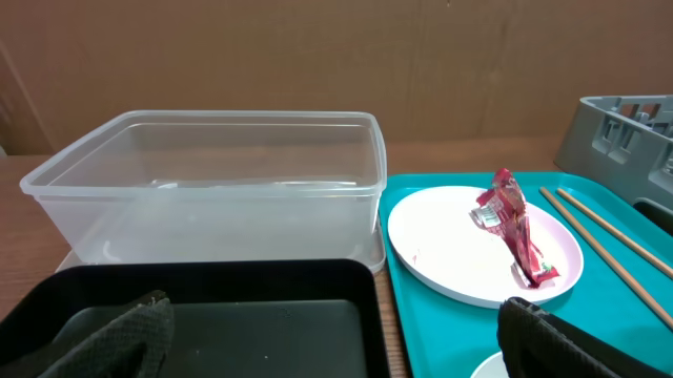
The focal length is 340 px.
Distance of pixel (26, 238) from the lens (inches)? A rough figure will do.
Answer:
15 in
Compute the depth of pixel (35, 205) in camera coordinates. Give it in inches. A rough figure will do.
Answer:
17 in
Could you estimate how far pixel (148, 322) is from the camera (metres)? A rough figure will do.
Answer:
0.08 m
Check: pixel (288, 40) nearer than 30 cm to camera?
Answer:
no
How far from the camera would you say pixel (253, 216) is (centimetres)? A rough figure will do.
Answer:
29 cm
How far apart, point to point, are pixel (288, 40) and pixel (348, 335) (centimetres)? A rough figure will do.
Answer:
44 cm
